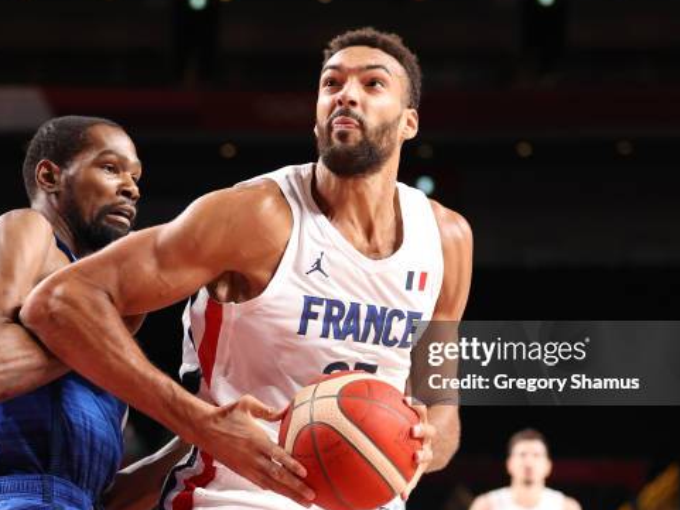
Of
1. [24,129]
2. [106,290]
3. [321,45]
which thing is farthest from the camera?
[321,45]

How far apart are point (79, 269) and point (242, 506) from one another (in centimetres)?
83

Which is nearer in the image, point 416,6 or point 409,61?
point 409,61

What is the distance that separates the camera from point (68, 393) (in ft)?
23.5

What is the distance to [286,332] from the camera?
6.99 m

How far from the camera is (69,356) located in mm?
6579

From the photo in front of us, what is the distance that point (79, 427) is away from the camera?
7113 millimetres

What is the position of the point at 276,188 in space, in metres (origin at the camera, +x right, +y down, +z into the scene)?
(-0.18, -0.19, 7.27)

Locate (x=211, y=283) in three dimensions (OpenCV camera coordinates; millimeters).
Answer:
(-356, 78, 7147)

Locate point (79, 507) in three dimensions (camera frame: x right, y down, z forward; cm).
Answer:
(-71, 69, 709)

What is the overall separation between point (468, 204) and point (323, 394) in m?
29.6

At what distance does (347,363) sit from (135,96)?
2438 cm

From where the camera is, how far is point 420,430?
637 centimetres

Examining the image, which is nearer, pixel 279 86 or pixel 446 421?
pixel 446 421

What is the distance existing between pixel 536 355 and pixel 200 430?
213 inches

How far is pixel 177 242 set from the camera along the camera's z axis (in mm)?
6652

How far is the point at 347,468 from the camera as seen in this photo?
20.5 ft

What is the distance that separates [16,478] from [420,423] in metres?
1.19

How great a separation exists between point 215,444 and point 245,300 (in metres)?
0.92

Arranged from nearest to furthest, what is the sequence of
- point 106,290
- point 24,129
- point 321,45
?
point 106,290 < point 24,129 < point 321,45

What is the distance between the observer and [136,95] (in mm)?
31285

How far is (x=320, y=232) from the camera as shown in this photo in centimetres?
724
